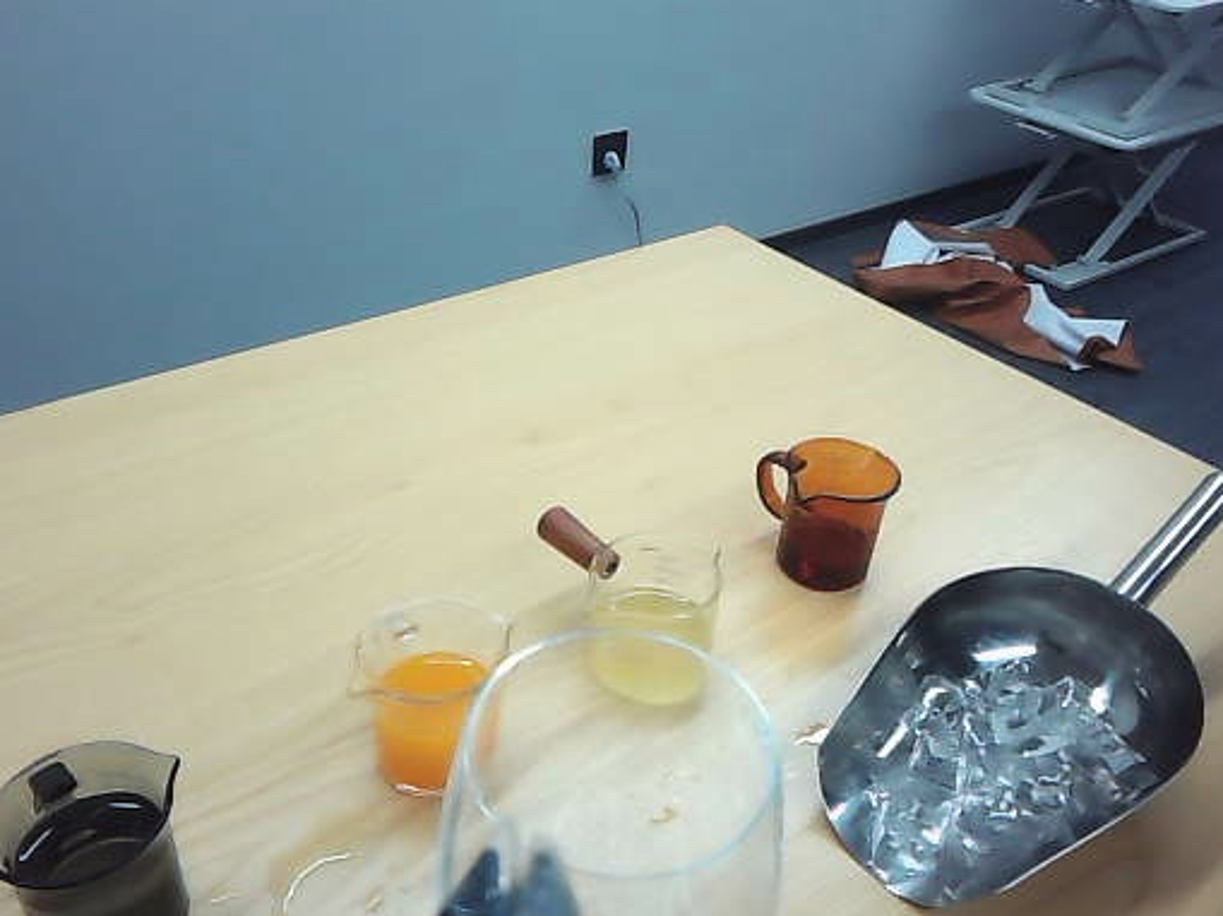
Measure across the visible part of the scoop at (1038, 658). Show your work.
Physical size ≈ 12.1 cm
Opposite edges: (985, 572), (1133, 812)
Size in pixels = √((1133 − 985)² + (812 − 572)²) = 282 px
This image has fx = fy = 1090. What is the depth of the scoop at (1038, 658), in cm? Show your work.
Depth = focal length × physical size / size in pixels = 1090 × 12.1 / 282 = 46.8 cm
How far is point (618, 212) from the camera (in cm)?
242.5
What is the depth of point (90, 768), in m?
0.387
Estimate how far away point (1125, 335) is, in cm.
247.6
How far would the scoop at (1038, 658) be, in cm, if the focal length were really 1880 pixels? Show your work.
Depth = focal length × physical size / size in pixels = 1880 × 12.1 / 282 = 80.7 cm
